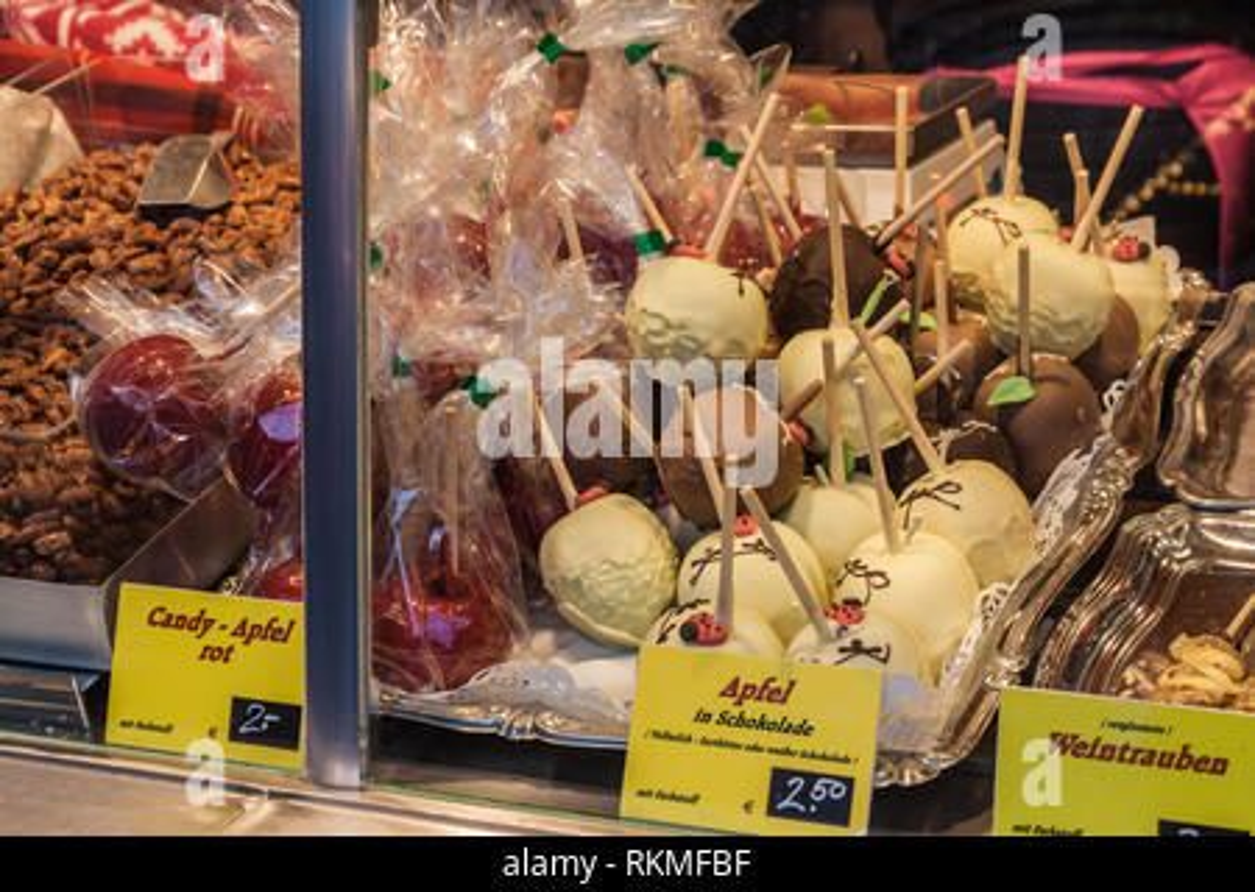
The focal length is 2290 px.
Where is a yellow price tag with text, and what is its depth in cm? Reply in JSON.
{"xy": [751, 745], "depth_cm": 95.3}
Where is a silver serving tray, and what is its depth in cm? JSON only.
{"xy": [997, 639], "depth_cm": 103.4}
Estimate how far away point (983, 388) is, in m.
1.199
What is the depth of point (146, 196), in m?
1.339
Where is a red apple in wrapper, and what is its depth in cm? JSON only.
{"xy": [436, 620], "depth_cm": 106.5}
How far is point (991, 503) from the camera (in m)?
1.086
